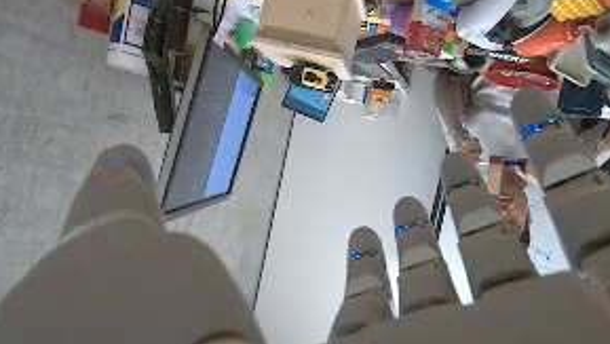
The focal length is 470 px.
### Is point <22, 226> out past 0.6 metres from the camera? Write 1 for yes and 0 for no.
1

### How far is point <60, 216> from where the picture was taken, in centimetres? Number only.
128.4

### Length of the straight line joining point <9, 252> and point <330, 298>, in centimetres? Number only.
152.7

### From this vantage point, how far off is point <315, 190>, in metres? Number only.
2.416

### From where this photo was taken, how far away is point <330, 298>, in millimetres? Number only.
2349

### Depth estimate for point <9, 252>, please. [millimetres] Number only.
1166

